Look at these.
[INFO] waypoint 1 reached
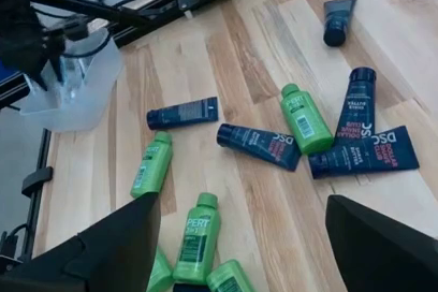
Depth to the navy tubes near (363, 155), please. 0.355 m.
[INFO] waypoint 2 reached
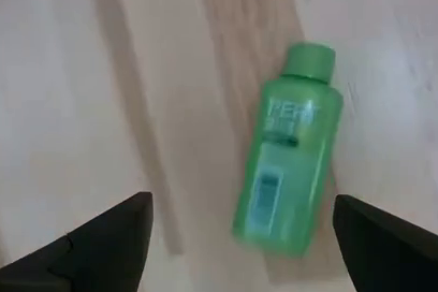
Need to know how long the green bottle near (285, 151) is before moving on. 0.095 m.
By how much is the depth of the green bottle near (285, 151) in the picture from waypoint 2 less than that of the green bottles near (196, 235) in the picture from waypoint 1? 0.220 m.
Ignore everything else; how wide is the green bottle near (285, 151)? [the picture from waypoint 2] 0.036 m.
